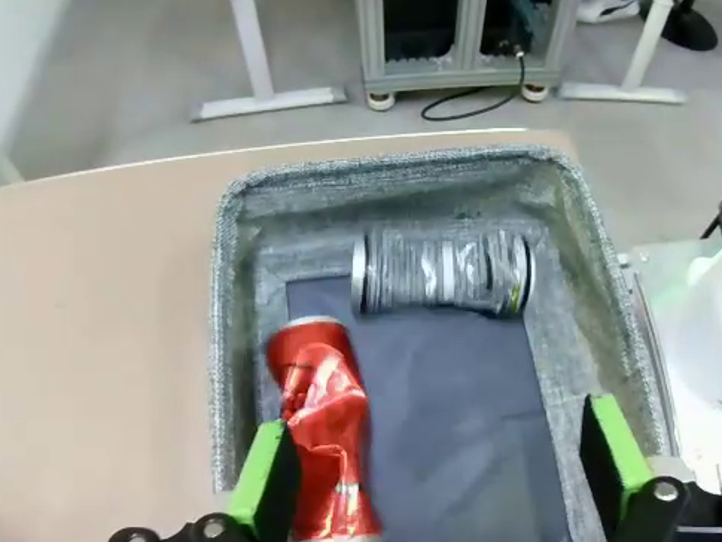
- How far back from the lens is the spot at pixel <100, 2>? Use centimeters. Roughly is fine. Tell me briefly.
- The z-distance from the camera to the spot at pixel <100, 2> is 211cm.
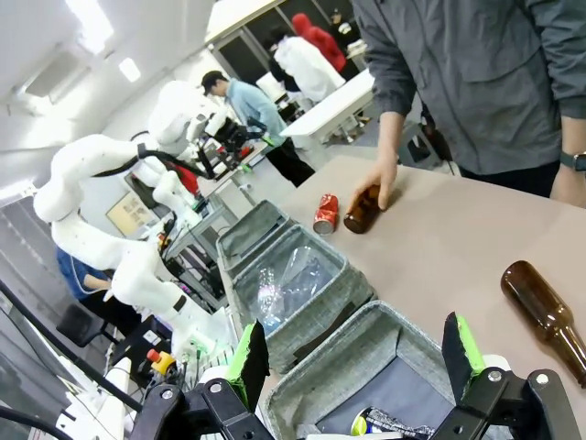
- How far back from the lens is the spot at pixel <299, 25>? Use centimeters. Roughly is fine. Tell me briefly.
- The z-distance from the camera to the spot at pixel <299, 25> is 361cm.
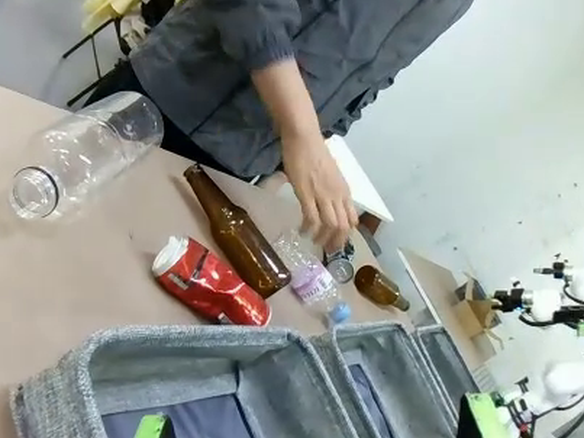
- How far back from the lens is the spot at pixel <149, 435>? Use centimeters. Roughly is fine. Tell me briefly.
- The z-distance from the camera to the spot at pixel <149, 435> is 11cm.
